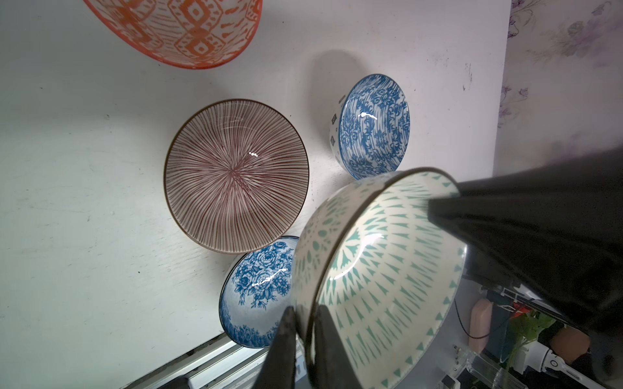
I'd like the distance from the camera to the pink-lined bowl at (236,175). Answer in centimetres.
Roughly 21.3 centimetres
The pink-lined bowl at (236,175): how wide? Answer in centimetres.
Roughly 11.3 centimetres
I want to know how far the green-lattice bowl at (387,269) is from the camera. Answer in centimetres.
Roughly 15.7 centimetres
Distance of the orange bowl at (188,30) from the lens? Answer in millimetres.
Roughly 187 millimetres
